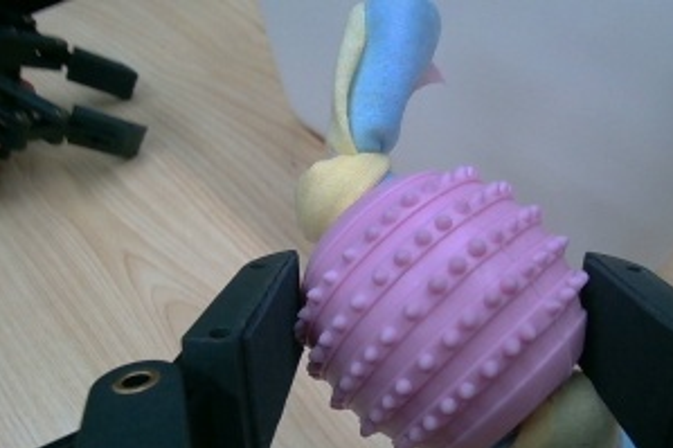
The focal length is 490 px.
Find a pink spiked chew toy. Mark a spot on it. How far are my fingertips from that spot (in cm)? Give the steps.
Where the fingertips would meet: at (438, 298), depth ≈ 11.2 cm
Pink spiked chew toy: at (442, 318), depth ≈ 7.8 cm
Forward = object depth − fingertip depth = 7.8 − 11.2 = -3.4 cm
Right of the fingertips ≈ -0.2 cm
Down from the fingertips ≈ 0.1 cm
Distance = √(forward² + right² + down²) = √((-3.4)² + (-0.2)² + 0.1²) = 3.4 cm
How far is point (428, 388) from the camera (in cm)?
8.0
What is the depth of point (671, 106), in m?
0.14
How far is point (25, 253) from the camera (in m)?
0.27
